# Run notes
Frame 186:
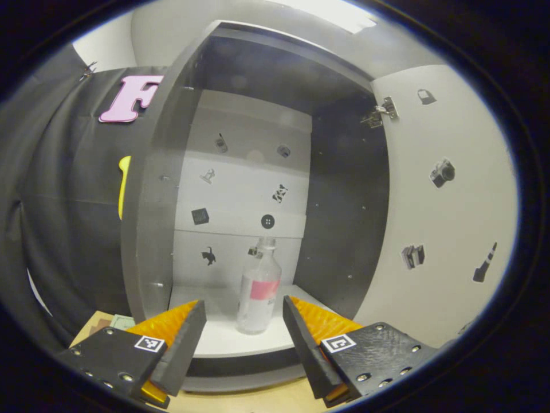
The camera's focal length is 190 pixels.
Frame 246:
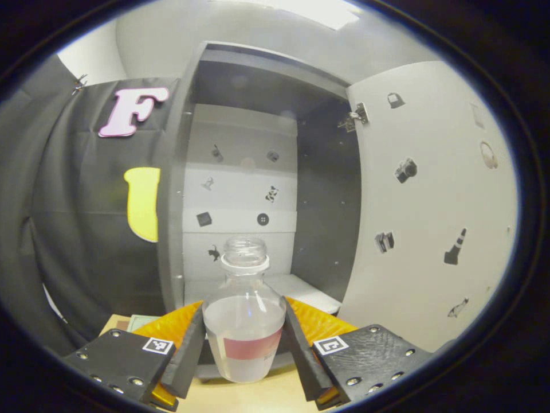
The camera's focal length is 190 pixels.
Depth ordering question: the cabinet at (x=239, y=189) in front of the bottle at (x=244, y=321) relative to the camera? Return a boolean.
false
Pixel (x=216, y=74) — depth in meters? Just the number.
0.302
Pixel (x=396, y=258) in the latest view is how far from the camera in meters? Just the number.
0.267
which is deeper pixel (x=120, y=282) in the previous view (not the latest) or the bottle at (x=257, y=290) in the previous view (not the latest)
pixel (x=120, y=282) in the previous view (not the latest)
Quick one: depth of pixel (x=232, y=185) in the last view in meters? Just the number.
0.520
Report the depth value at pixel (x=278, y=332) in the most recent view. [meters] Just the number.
0.101
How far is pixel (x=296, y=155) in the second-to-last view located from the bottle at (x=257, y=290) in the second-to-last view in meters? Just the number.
0.434
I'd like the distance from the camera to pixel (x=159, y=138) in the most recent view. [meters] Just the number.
0.590
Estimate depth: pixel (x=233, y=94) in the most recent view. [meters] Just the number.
0.420
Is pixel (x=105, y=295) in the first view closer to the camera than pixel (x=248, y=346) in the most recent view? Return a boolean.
false
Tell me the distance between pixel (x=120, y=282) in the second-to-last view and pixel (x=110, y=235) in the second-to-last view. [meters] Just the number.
0.200
